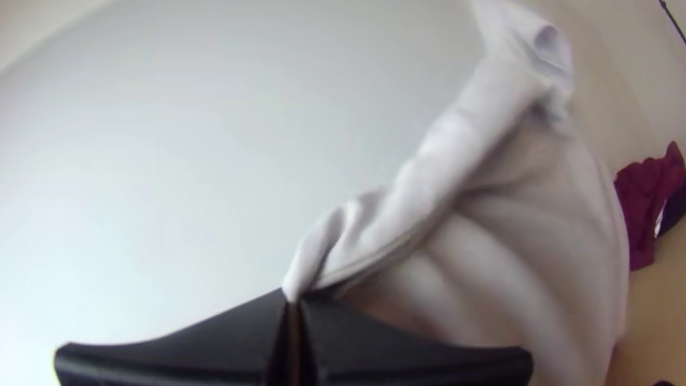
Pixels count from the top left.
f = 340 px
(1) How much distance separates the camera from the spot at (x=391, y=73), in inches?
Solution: 31.6 in
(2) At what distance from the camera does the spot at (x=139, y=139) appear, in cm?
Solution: 61.6 cm
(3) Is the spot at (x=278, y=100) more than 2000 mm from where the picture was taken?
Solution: no
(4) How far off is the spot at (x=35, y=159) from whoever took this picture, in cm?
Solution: 54.4 cm
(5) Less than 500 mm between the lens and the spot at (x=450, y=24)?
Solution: no
